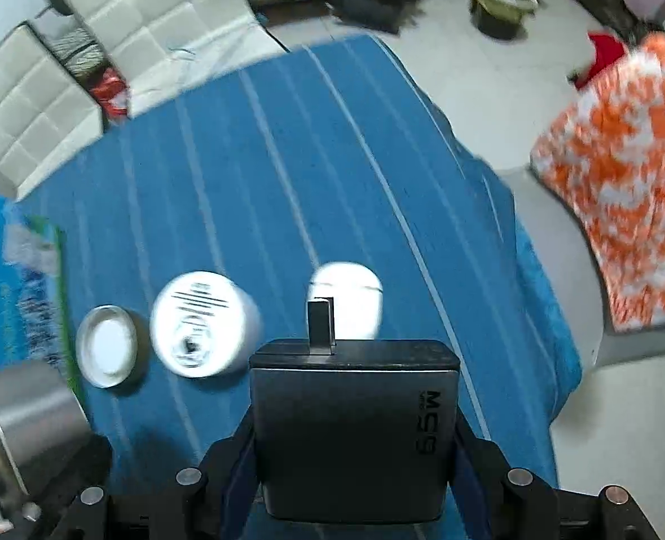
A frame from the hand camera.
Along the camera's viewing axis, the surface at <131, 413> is 0.228 m out.
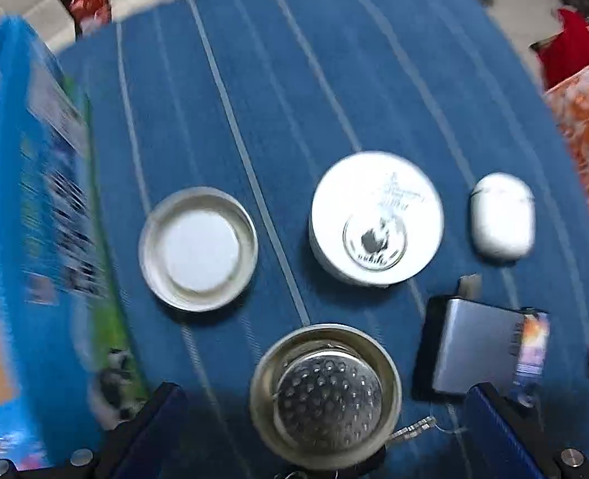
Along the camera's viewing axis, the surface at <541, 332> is 0.174 m out.
